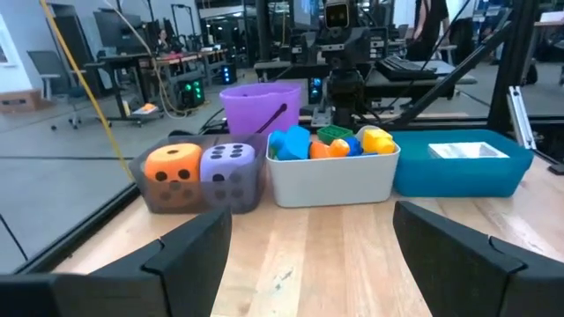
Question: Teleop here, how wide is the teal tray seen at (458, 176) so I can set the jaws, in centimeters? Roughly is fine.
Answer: 18 cm

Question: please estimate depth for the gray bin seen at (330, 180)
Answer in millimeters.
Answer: 408 mm

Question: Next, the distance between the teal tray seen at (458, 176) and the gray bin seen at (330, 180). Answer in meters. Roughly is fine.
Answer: 0.19 m

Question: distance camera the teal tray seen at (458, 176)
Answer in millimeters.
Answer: 411 mm

